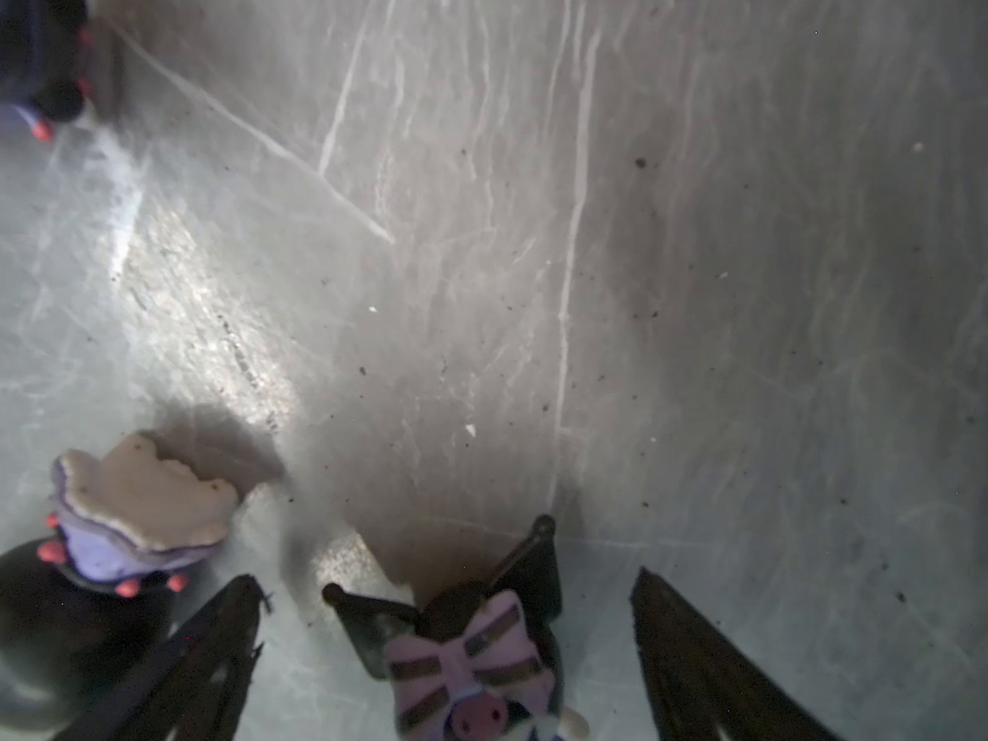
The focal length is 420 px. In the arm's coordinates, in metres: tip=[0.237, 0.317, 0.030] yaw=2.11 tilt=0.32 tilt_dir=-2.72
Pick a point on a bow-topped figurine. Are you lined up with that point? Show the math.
Bow-topped figurine: at (470, 663)
Going straight down, the gripper lands at: (441, 596)
Error right in the picture ~ 0.005 m
Error up in the picture ~ -0.002 m
Picture right, in the arm's axes = (cos(yaw), sin(yaw)) = (cos(2.11), sin(2.11)) = (-0.513, 0.858)
Picture up, in the arm's axes = (-sin(yaw), cos(yaw)) = (-0.858, -0.513)
Move = error right * picture right + error up * picture up = 0.005 * (-0.513, 0.858) + (-0.002) * (-0.858, -0.513) = (-0.001, 0.005) m
Target = tip + move = (0.237, 0.317) + (-0.001, 0.005) = (0.236, 0.322) m
Length of the move = sqrt((-0.001)**2 + 0.005**2) = 0.005 m
Lined up (within 0.02 m)? 0.005 < 0.02, so yes
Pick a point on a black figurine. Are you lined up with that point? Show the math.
Black figurine: at (55, 610)
Going straight down, the gripper lands at: (441, 596)
Error right in the picture ~ -0.073 m
Error up in the picture ~ 0.009 m (measured in the arm's xy plane; from this camera angle, the point appears below the landing spot)
Picture right, in the arm's axes = (cos(yaw), sin(yaw)) = (cos(2.11), sin(2.11)) = (-0.513, 0.858)
Picture up, in the arm's axes = (-sin(yaw), cos(yaw)) = (-0.858, -0.513)
Move = error right * picture right + error up * picture up = -0.073 * (-0.513, 0.858) + 0.009 * (-0.858, -0.513) = (0.030, -0.067) m
Target = tip + move = (0.237, 0.317) + (0.030, -0.067) = (0.267, 0.250) m
Length of the move = sqrt(0.030**2 + (-0.067)**2) = 0.073 m
Lined up (within 0.02 m)? 0.073 >= 0.02, so no
